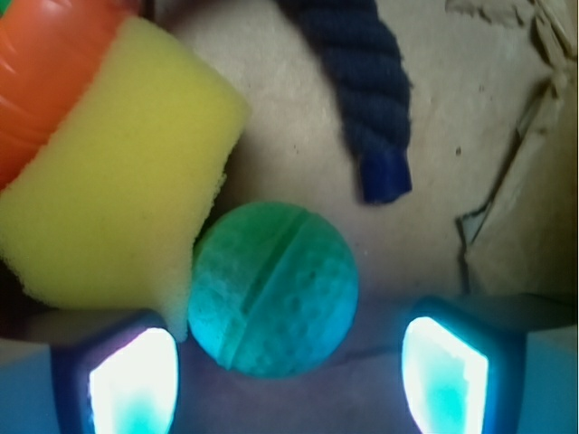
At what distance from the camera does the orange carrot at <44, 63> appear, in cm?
5.0cm
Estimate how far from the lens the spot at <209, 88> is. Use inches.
2.5in
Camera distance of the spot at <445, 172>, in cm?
7.9cm
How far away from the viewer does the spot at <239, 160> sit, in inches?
3.2in
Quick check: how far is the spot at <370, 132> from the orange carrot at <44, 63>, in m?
0.069m
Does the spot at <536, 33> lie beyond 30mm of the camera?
Yes
